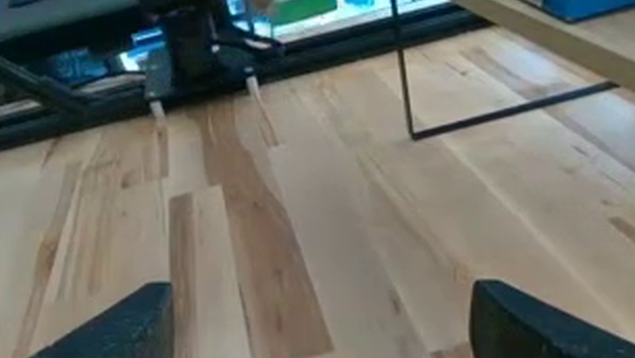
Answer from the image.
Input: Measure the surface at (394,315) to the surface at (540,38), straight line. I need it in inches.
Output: Around 6.4 in, point to point.
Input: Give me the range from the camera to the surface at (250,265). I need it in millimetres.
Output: The camera is 440 mm from the surface at (250,265).
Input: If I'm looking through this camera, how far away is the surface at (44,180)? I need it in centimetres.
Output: It's 62.9 cm away.
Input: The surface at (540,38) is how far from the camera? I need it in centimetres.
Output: That's 30.0 cm.
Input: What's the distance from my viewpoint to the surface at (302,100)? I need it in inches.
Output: The surface at (302,100) sits about 27.1 in away.
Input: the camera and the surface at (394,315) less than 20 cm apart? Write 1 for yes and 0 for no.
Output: 0
